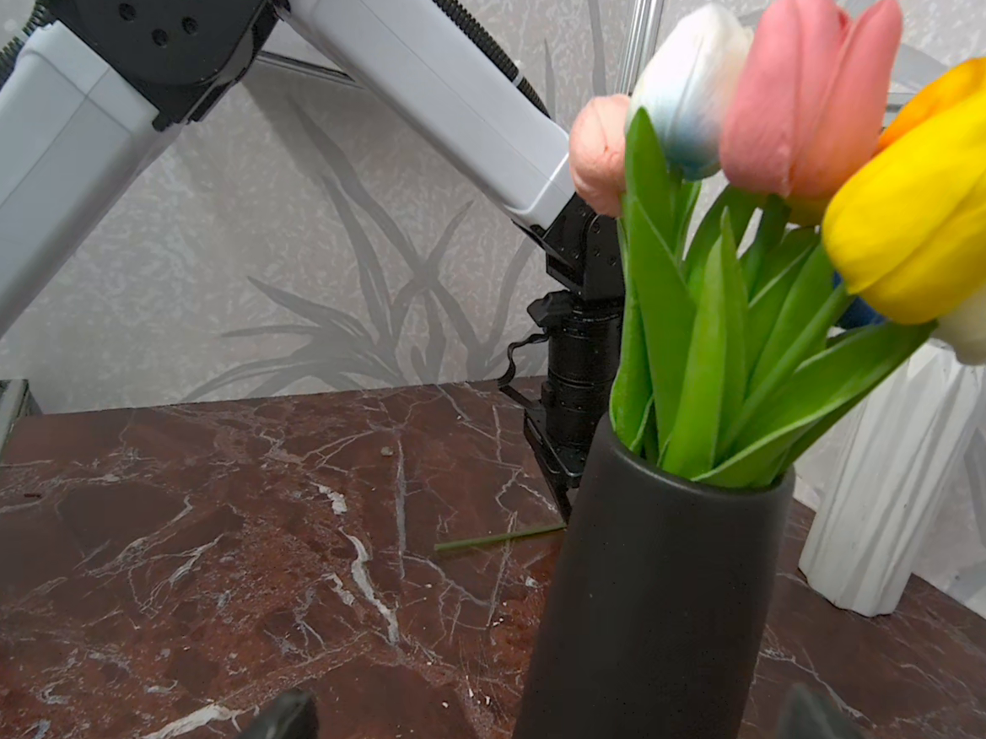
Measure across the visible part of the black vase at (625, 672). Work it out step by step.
True size ≈ 7.9 cm
Endpoints: (534, 649), (745, 704)
Size in pixels = √((745 - 534)² + (704 - 649)²) = 218 px
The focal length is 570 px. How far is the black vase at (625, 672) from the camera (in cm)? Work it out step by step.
Distance from the camera = focal length · true size / size in pixels = 570 · 7.9 / 218 = 20.7 cm
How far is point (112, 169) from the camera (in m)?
0.269
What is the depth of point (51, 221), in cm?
26.9
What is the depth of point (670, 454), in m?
0.179
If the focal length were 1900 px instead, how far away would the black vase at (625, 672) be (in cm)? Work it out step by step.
Distance from the camera = focal length · true size / size in pixels = 1900 · 7.9 / 218 = 68.9 cm
